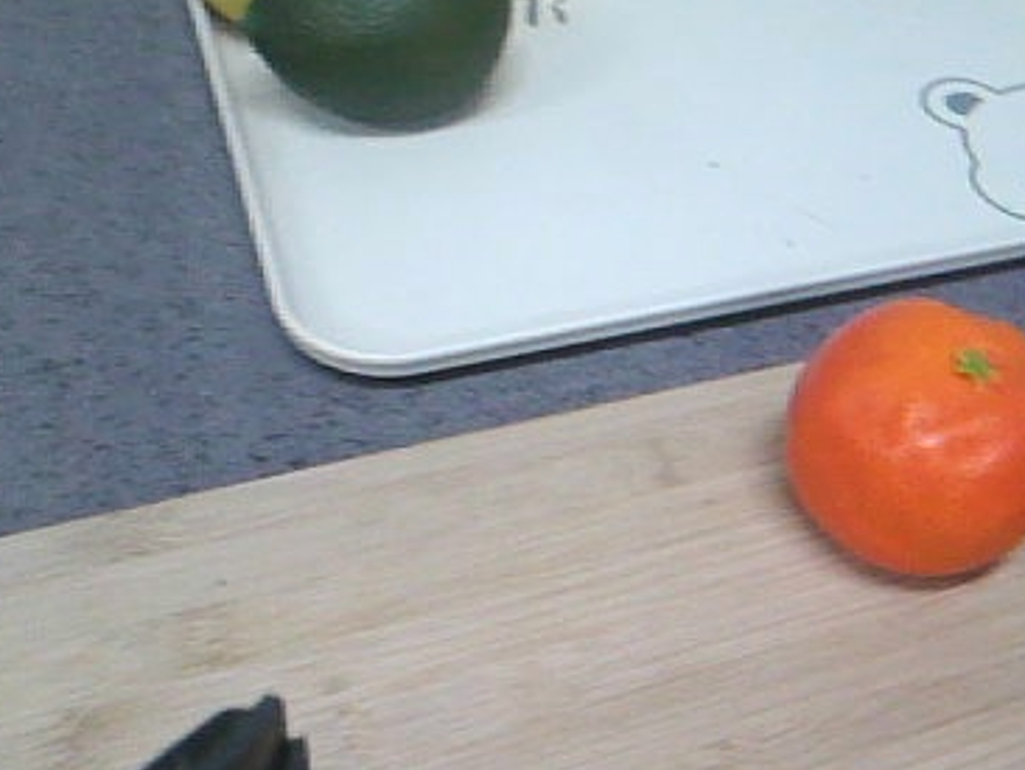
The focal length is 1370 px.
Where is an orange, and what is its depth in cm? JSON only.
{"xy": [928, 415], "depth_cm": 33.2}
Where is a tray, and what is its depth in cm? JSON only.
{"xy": [715, 130], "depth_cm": 50.3}
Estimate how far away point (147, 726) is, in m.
0.308
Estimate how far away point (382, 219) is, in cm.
45.0
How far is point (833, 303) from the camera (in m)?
0.451
